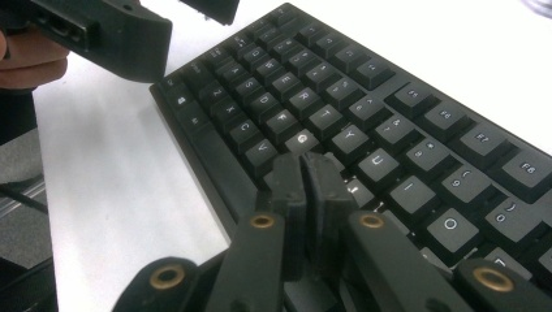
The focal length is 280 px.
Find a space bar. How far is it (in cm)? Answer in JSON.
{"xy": [234, 185], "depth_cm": 14.2}
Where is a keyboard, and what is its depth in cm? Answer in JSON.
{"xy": [290, 90], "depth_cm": 16.6}
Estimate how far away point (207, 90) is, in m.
0.184
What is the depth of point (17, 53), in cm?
13.4
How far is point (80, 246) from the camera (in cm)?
16.1
